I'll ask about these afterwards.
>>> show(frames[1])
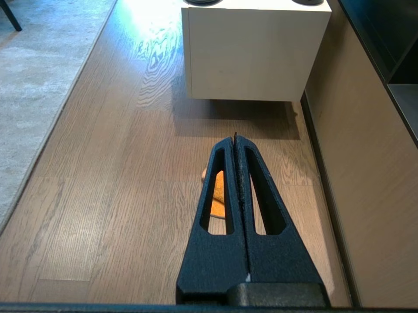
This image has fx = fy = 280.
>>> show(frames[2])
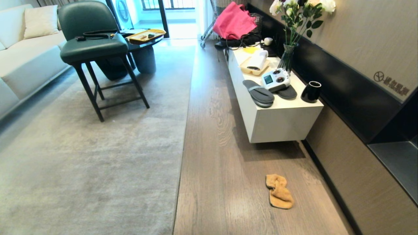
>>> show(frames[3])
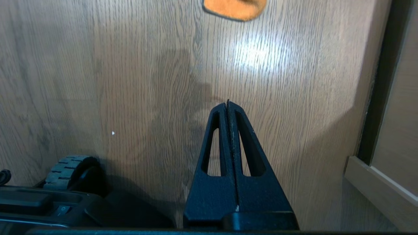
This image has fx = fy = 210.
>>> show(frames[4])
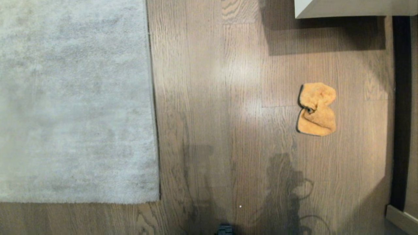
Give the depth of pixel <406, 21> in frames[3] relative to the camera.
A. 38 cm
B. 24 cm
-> A
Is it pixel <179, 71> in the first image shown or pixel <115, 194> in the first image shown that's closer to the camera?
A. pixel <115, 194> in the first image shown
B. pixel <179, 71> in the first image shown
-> A
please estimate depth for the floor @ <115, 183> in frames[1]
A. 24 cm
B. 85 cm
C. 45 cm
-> B
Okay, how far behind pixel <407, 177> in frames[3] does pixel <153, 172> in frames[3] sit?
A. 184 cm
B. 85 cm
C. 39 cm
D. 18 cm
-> D
